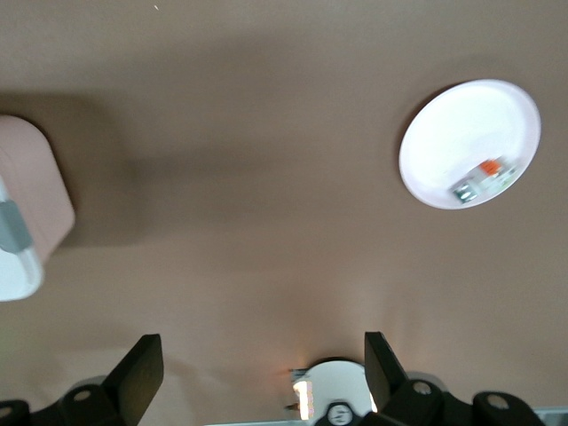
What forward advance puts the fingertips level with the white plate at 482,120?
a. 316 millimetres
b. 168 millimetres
a. 316 millimetres
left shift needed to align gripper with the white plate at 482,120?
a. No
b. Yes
a. No
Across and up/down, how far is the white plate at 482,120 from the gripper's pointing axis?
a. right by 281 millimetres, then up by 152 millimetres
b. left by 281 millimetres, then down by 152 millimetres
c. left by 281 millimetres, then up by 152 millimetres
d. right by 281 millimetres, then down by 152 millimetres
a. right by 281 millimetres, then up by 152 millimetres
